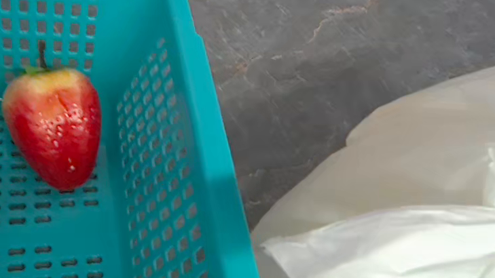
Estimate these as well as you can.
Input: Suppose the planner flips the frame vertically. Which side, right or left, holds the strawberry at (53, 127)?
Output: left
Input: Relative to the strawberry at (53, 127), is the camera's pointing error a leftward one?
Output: no
